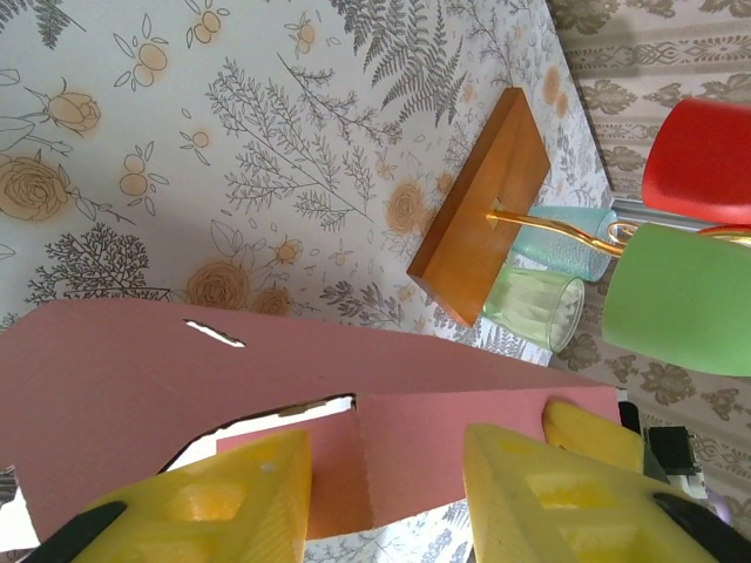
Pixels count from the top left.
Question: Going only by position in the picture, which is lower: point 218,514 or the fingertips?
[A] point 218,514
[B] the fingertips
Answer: [A] point 218,514

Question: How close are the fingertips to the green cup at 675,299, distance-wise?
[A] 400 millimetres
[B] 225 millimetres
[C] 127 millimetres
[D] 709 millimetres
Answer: [B] 225 millimetres

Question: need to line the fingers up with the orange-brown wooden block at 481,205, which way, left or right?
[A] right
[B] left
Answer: [A] right

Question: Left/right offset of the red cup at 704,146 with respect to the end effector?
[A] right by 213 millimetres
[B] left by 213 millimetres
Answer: [A] right by 213 millimetres

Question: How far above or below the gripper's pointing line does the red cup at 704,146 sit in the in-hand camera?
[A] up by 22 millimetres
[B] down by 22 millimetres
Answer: [A] up by 22 millimetres

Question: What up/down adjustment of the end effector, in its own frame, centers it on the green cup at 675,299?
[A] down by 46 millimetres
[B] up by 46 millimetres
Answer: [A] down by 46 millimetres

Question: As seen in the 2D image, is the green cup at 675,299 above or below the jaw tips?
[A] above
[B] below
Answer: [A] above

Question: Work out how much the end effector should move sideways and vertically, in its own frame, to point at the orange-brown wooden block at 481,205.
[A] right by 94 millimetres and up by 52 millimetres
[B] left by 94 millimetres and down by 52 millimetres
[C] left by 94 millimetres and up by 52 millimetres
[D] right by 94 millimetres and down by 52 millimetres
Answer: [D] right by 94 millimetres and down by 52 millimetres

